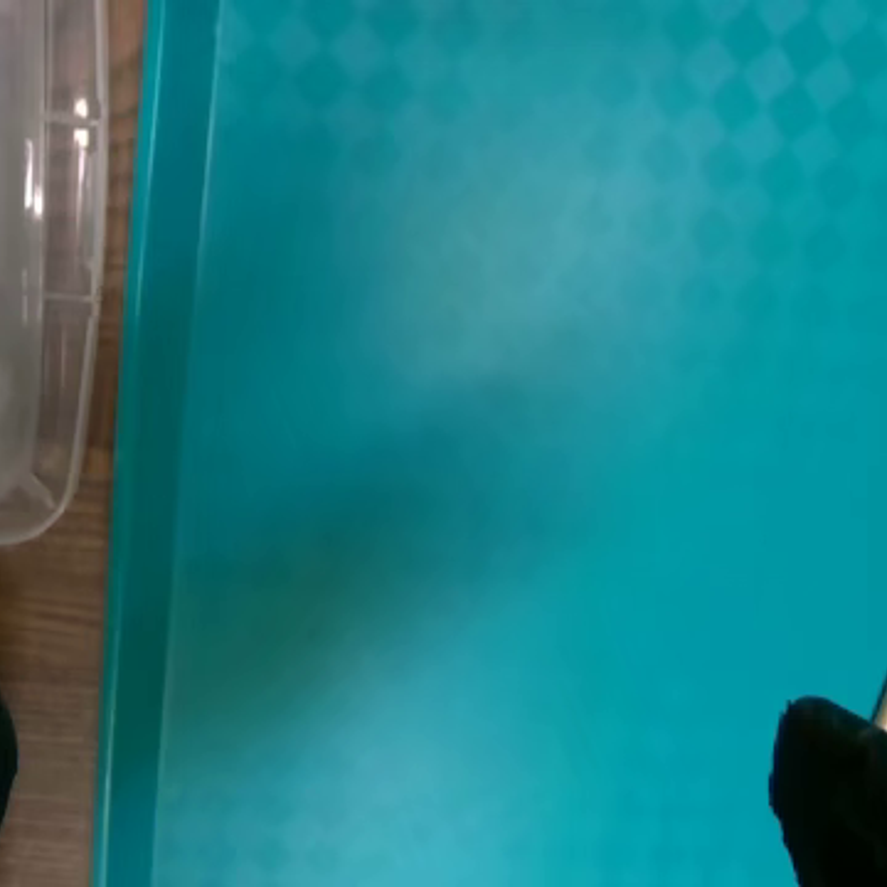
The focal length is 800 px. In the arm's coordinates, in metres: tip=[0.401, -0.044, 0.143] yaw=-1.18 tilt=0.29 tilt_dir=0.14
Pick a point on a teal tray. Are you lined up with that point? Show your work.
Teal tray: at (587, 259)
Going straight down, the gripper lands at: (358, 473)
Error right in the picture ≈ 0.066 m
Error up in the picture ≈ 0.063 m
Picture right, in the arm's axes = (cos(yaw), sin(yaw)) = (cos(-1.18), sin(-1.18)) = (0.381, -0.925)
Picture up, in the arm's axes = (-sin(yaw), cos(yaw)) = (0.925, 0.381)
Move = error right · picture right + error up · picture up = 0.066 · (0.381, -0.925) + 0.063 · (0.925, 0.381) = (0.083, -0.037) m
Goal = tip + move = (0.401, -0.044) + (0.083, -0.037) = (0.484, -0.081) m
Length of the move = √(0.083² + (-0.037)²) = 0.091 m
Lined up (within 0.02 m)? 0.091 ≥ 0.02, so no
